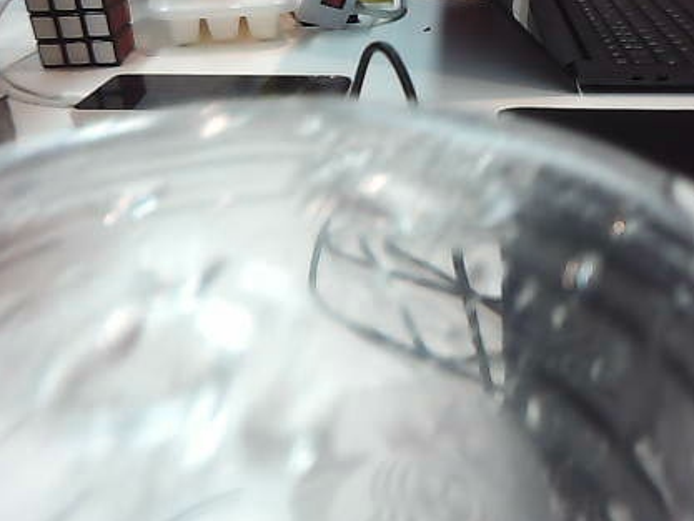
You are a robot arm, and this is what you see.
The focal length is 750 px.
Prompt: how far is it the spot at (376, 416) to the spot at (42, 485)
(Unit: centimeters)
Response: 10.9

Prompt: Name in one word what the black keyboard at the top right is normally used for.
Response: Typing

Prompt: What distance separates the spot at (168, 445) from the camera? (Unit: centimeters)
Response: 25.1

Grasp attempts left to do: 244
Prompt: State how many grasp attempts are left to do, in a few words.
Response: 244 grasp attempts

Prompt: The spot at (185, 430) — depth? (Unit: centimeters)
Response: 25.6

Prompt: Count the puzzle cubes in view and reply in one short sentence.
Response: There is one puzzle cube.

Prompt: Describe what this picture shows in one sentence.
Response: A large, blurry, shiny see-through object fills the foreground, with a Rubik's cube, a pale tray, a flat black device, a dark cable and part of a laptop on a white table behind it.

